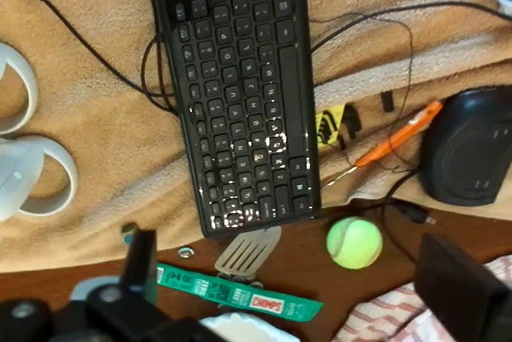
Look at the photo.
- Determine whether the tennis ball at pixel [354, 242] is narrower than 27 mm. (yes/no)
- no
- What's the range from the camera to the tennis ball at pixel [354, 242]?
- 22.5 in
